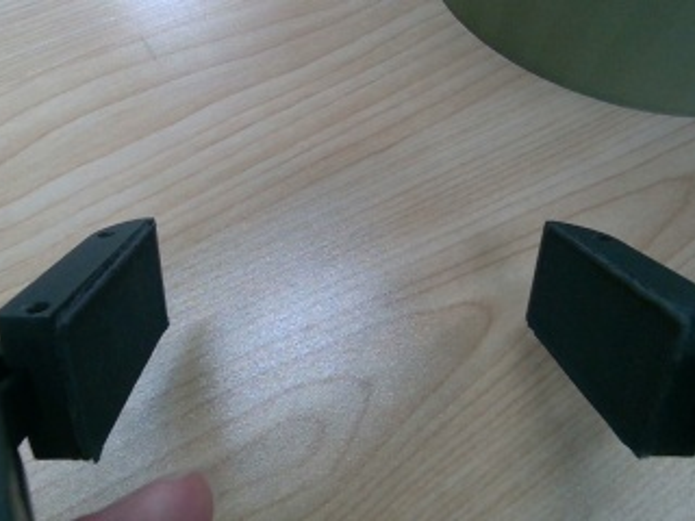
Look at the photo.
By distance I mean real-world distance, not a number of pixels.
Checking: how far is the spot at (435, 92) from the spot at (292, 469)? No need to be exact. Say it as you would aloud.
twelve centimetres
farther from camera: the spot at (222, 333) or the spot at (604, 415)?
the spot at (222, 333)
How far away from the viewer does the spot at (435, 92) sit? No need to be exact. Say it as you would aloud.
sixteen centimetres
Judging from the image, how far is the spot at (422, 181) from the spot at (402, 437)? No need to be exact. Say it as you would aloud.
seven centimetres
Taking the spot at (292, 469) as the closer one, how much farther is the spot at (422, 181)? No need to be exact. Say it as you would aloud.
four centimetres
